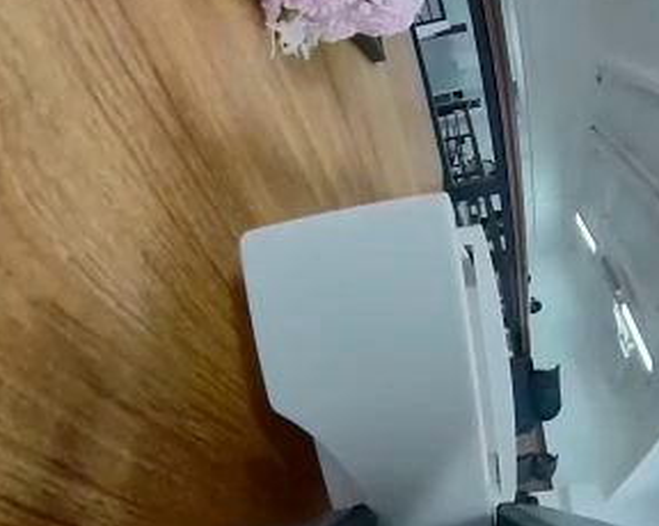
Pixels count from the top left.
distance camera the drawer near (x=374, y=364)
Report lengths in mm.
approximately 90 mm

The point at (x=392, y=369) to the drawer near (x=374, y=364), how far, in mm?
approximately 5 mm

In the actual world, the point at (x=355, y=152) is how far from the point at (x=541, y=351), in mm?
approximately 5249 mm

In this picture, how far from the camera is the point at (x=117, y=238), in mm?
approximately 85 mm

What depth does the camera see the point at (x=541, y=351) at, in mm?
approximately 4320 mm

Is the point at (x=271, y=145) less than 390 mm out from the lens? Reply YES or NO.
YES

